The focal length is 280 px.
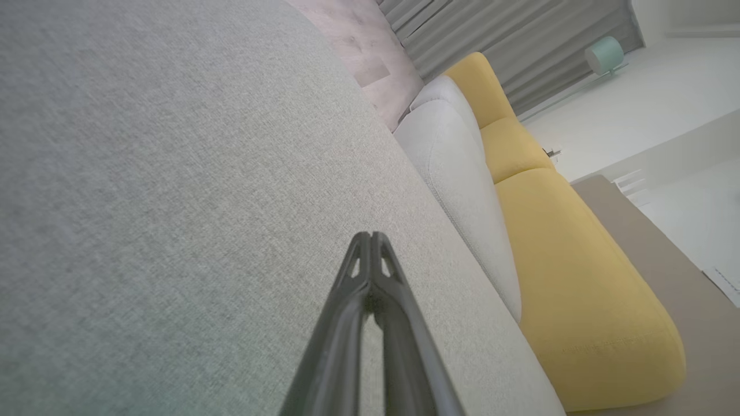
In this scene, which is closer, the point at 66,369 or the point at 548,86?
the point at 66,369

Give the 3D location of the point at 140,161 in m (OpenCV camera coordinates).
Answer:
(-0.103, -0.027, 0.124)

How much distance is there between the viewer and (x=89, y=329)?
93 mm

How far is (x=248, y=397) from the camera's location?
0.122 m

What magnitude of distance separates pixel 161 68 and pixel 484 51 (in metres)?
3.596

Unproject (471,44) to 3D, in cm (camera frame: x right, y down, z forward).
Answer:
(109.4, -189.4, 298.6)

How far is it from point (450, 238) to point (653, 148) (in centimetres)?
187.3

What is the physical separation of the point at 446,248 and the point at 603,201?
1577mm

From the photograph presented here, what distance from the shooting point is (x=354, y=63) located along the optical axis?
1578 millimetres

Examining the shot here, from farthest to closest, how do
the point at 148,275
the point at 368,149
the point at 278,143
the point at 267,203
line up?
the point at 368,149 → the point at 278,143 → the point at 267,203 → the point at 148,275

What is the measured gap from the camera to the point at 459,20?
2.901 metres

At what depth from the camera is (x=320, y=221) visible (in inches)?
7.64

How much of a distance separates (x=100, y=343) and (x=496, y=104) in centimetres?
286.6

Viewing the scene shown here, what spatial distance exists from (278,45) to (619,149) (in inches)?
84.06

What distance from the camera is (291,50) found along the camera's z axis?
27.3cm

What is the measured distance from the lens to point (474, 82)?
7.994 ft

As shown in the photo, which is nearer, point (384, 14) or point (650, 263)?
point (650, 263)

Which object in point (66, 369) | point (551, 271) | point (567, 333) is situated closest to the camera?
point (66, 369)

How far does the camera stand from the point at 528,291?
2.955 ft

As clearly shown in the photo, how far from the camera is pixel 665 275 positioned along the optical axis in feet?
3.204

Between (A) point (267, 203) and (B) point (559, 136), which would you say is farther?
(B) point (559, 136)

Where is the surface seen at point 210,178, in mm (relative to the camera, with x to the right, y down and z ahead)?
(-83, -22, 145)

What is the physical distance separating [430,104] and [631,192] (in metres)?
1.300
